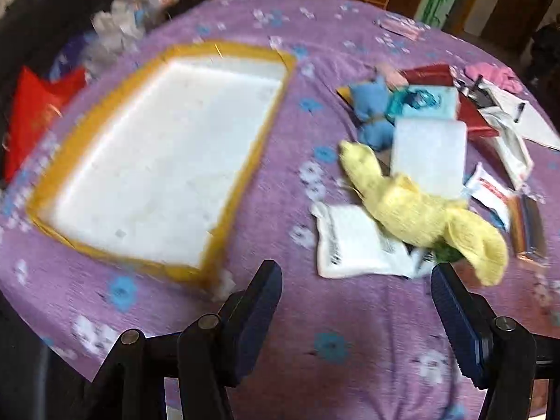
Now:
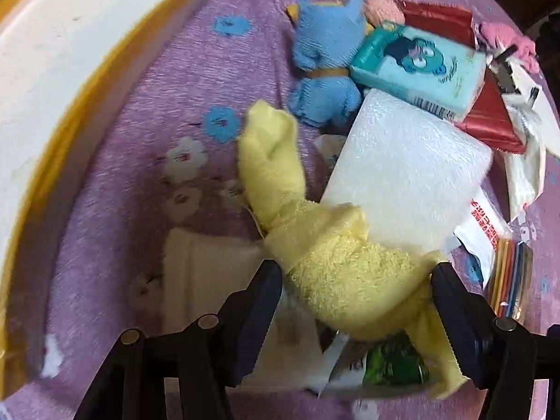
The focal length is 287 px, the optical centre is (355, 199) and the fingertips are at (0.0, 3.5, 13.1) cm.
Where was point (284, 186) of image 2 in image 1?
[371, 172]
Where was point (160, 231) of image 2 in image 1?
[305, 204]
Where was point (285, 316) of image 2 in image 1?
[385, 240]
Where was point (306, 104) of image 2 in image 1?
[368, 137]
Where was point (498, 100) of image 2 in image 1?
[474, 111]
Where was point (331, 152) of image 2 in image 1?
[388, 160]
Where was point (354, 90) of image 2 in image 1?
[391, 126]
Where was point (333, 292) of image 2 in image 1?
[398, 219]
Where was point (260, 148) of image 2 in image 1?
[354, 157]
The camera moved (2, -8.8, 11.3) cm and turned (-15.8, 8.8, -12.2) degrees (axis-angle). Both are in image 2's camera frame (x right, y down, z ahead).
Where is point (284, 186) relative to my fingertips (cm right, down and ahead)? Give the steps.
Match in image 1: (371, 172)
Lens distortion: small
Without the rotation = (371, 172) rotated by (15.8, -8.8, 12.2) degrees = (341, 88)
Parallax in y = 88 - 186 = -98 px
Pixels from centre = 88 - 199 = -111 px
Depth = (focal length × move down - pixels from centre × move ahead) / parallax = (287 × (-8.8) - (-111) × 11.3) / (-98) = (-2525.6 - (-1254.3)) / (-98) = -1271.3 / (-98) = 13.0 cm
Right of the camera = (x - centre x) × depth / focal length = (284 - 355) × 13.0 / 287 = -3.2 cm
Down from the camera = (y - centre y) × depth / focal length = (186 - 199) × 13.0 / 287 = -0.6 cm
Offset = (right, down, depth) - fingertips = (-3.2, -0.6, 13.0) - (0.0, 3.5, 13.1) = (-3.2, -4.1, -0.1) cm
Between the fingers? no
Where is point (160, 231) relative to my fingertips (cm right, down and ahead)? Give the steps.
Match in image 1: (305, 204)
Lens distortion: noticeable, but triangulation still works here
Without the rotation = (305, 204) rotated by (15.8, -8.8, 12.2) degrees = (264, 105)
Parallax in y = 105 - 231 = -126 px
Pixels from centre = 105 - 199 = -94 px
Depth = (focal length × move down - pixels from centre × move ahead) / parallax = (287 × (-8.8) - (-94) × 11.3) / (-126) = (-2525.6 - (-1062.2)) / (-126) = -1463.4 / (-126) = 11.6 cm
Right of the camera ≈ -9.5 cm
Down from the camera ≈ 1.6 cm
Offset = (right, down, depth) - fingertips = (-9.5, 1.6, 11.6) - (0.0, 3.5, 13.1) = (-9.5, -1.9, -1.5) cm
Between the fingers? no
